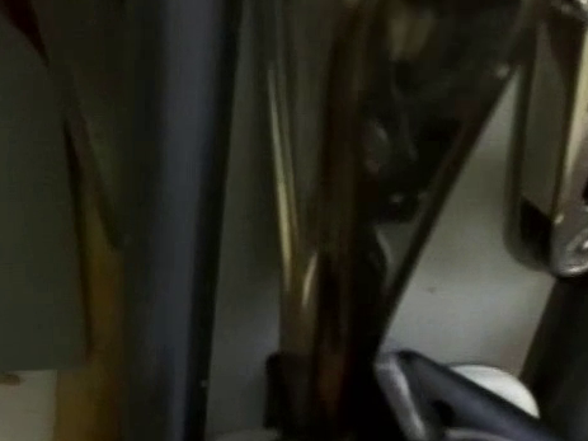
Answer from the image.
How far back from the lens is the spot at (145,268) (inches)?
About 6.3 in
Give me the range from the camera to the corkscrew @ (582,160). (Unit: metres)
About 0.188 m
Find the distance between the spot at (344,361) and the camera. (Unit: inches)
About 6.0 in
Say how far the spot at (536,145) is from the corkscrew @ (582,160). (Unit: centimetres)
About 0.9 cm
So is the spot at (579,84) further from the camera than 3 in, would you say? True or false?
True
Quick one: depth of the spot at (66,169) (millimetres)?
About 171 mm
